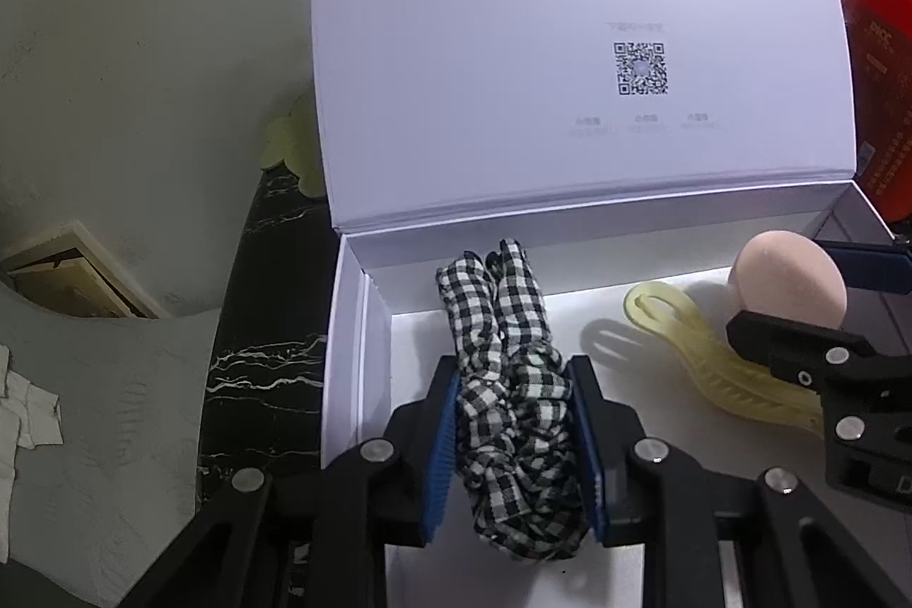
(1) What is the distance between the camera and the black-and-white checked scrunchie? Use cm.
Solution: 10.7
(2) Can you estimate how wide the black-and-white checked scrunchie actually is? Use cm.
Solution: 2.7
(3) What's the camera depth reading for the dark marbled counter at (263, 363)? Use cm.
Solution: 17.4
